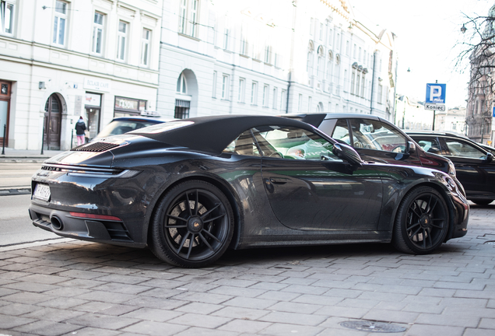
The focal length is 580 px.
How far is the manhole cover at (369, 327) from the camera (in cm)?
338.5
